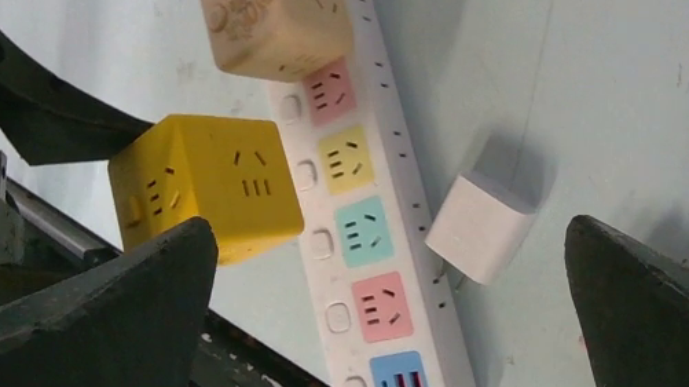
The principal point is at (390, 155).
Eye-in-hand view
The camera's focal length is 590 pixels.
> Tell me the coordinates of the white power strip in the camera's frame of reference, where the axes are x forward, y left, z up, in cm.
[32.0, 0.4, -7.6]
